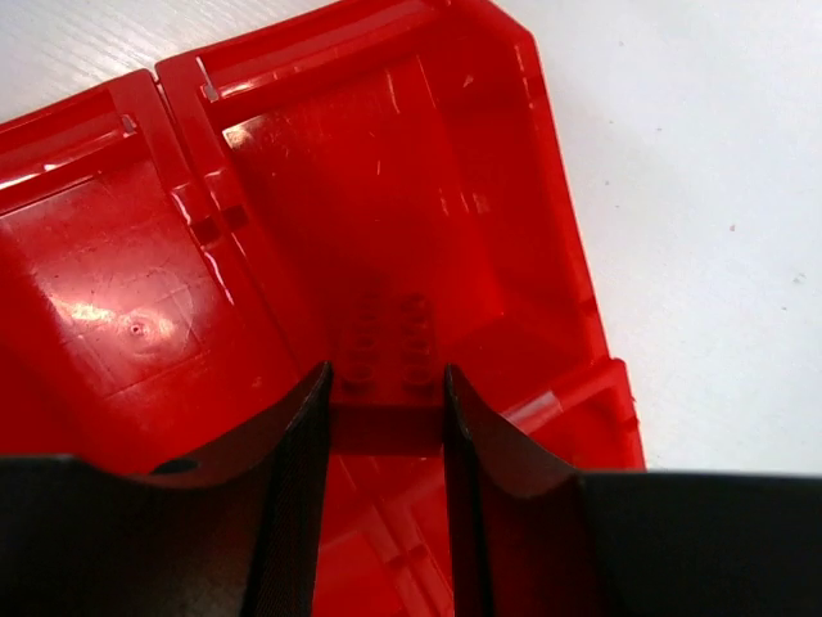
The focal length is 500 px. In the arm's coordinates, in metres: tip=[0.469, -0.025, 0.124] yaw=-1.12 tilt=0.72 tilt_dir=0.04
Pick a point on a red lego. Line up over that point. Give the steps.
Red lego: pixel (387, 351)
Going straight down, the gripper lands at: (389, 371)
Gap right in the picture ≈ -0.002 m
Gap up in the picture ≈ 0.008 m
Picture right, in the arm's axes = (cos(yaw), sin(yaw)) = (cos(-1.12), sin(-1.12)) = (0.436, -0.900)
Picture up, in the arm's axes = (-sin(yaw), cos(yaw)) = (0.900, 0.436)
Move = gap right * picture right + gap up * picture up = -0.002 * (0.436, -0.900) + 0.008 * (0.900, 0.436) = (0.006, 0.005) m
Goal = tip + move = (0.469, -0.025) + (0.006, 0.005) = (0.475, -0.020) m
Length of the move = sqrt(0.006^2 + 0.005^2) = 0.008 m
Already lined up (within 0.02 m)? 0.008 < 0.02, so yes
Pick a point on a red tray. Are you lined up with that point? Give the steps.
Red tray: pixel (130, 270)
Going straight down, the gripper lands at: (389, 371)
Gap right in the picture ≈ -0.087 m
Gap up in the picture ≈ 0.019 m
Picture right, in the arm's axes = (cos(yaw), sin(yaw)) = (cos(-1.12), sin(-1.12)) = (0.436, -0.900)
Picture up, in the arm's axes = (-sin(yaw), cos(yaw)) = (0.900, 0.436)
Move = gap right * picture right + gap up * picture up = -0.087 * (0.436, -0.900) + 0.019 * (0.900, 0.436) = (-0.021, 0.087) m
Goal = tip + move = (0.469, -0.025) + (-0.021, 0.087) = (0.448, 0.062) m
Length of the move = sqrt((-0.021)^2 + 0.087^2) = 0.089 m
Lined up (within 0.02 m)? 0.089 >= 0.02, so no
